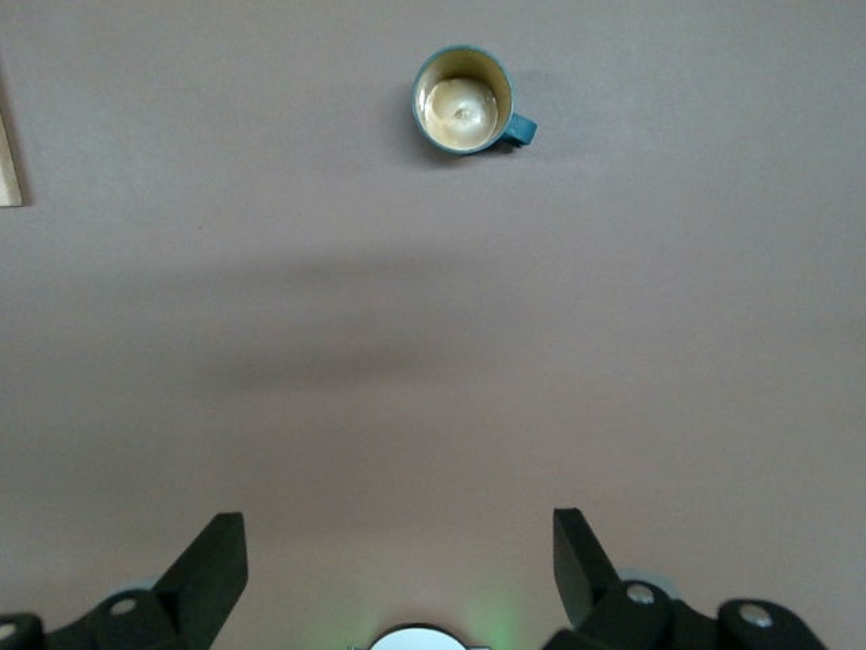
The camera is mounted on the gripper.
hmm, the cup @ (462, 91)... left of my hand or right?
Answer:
Right
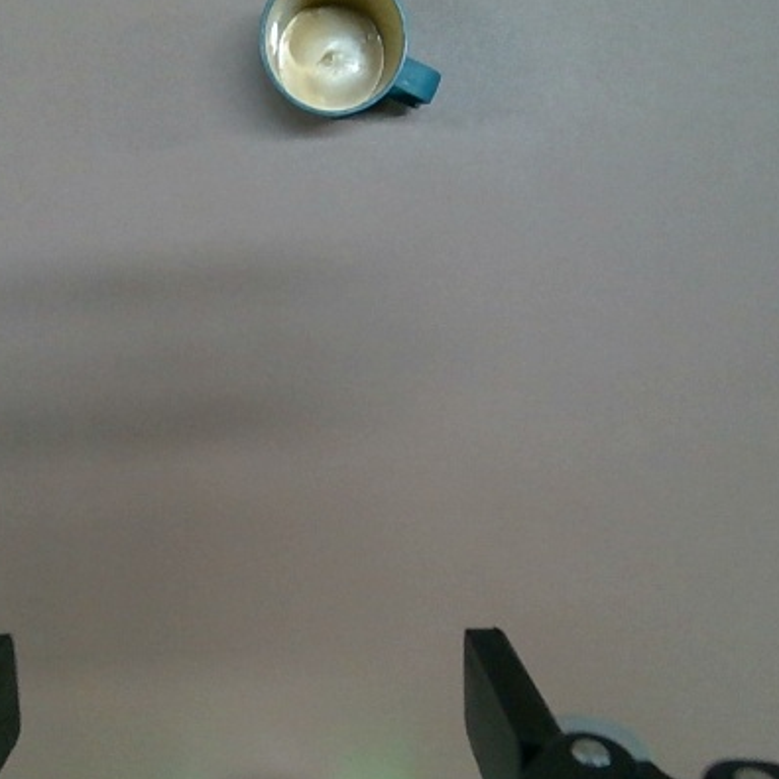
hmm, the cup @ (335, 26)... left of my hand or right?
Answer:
Right
